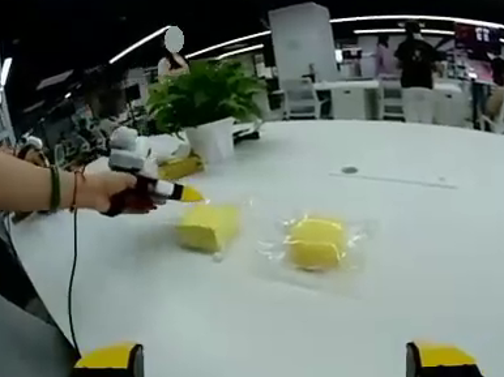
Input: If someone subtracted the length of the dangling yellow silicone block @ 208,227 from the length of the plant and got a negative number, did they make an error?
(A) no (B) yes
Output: (B) yes
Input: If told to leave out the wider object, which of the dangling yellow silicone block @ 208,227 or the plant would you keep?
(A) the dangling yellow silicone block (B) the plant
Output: (A) the dangling yellow silicone block
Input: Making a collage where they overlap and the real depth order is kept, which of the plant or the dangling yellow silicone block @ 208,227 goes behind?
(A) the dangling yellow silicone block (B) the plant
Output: (B) the plant
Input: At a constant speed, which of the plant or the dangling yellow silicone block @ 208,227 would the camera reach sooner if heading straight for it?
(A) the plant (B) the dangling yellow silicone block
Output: (B) the dangling yellow silicone block
